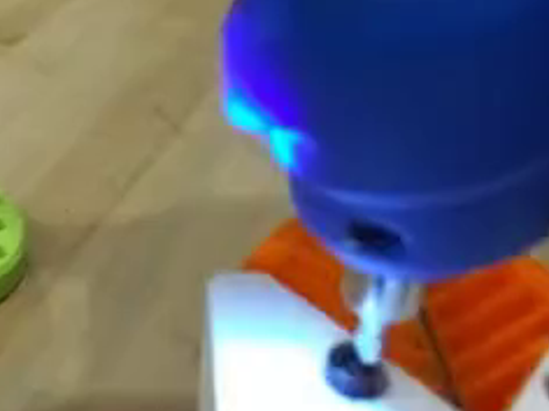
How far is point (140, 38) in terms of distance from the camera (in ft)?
1.983

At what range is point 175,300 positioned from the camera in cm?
39.8

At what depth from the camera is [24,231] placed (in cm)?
38.9

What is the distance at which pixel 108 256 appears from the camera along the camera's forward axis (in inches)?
16.24

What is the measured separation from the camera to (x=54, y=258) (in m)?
0.404

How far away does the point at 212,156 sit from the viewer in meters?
0.498

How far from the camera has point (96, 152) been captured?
0.480 meters

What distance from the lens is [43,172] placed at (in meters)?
0.455

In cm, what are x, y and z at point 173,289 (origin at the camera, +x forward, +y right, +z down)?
(40.4, -4.9, 4.0)

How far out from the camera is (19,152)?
467 millimetres
